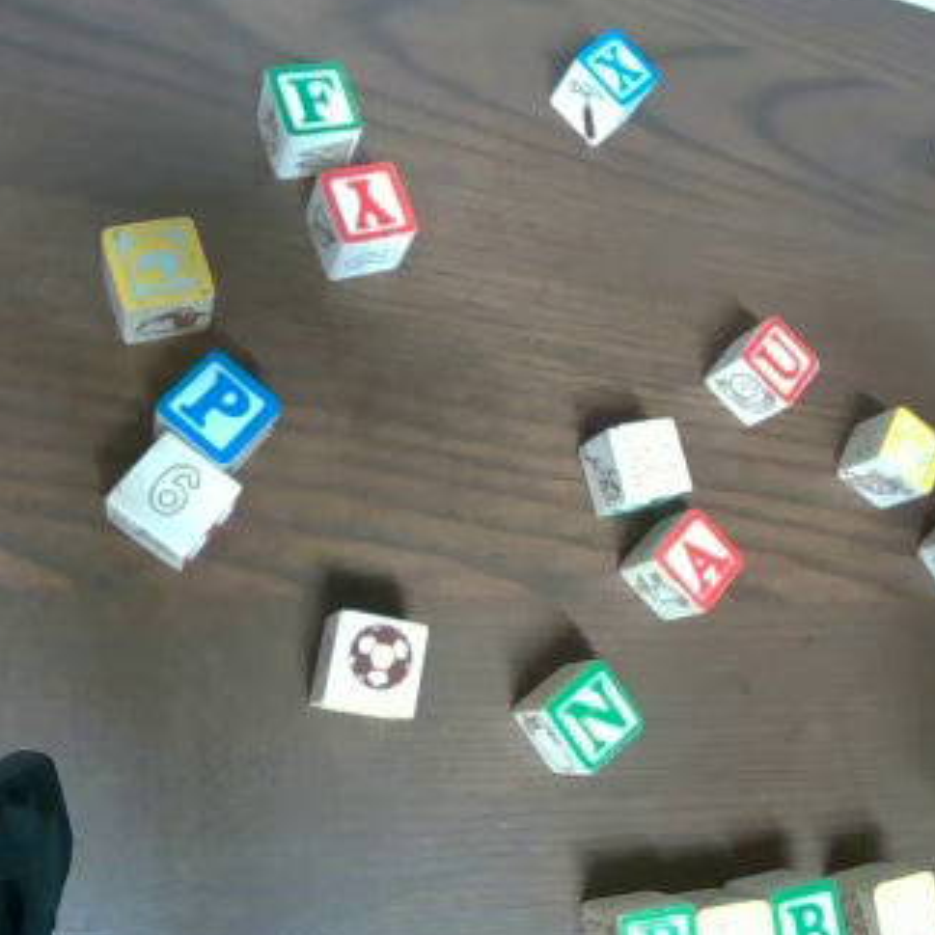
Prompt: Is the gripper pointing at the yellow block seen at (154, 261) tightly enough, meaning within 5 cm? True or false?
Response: false

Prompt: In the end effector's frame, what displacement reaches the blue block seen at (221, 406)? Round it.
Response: left by 10 cm; down by 4 cm; forward by 21 cm

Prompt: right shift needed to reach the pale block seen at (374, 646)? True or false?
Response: false

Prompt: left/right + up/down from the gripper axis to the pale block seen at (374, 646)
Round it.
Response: left by 4 cm; down by 11 cm

